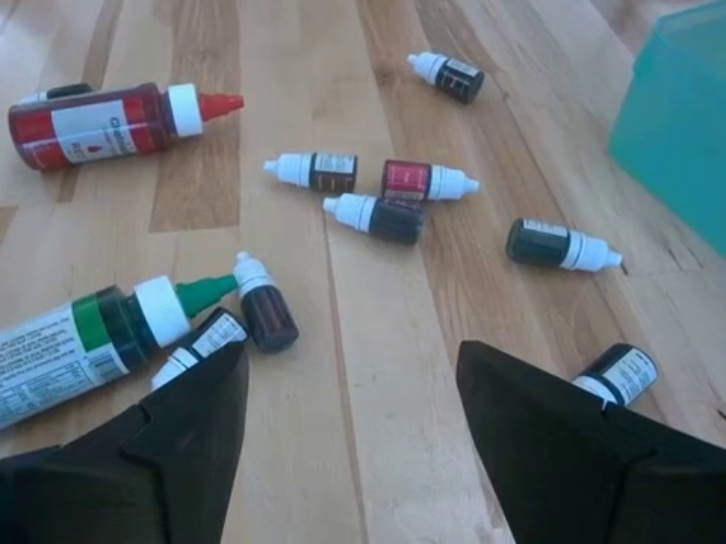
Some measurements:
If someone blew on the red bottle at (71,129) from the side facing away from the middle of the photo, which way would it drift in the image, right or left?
Right.
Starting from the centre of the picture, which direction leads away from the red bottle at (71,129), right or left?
Right.
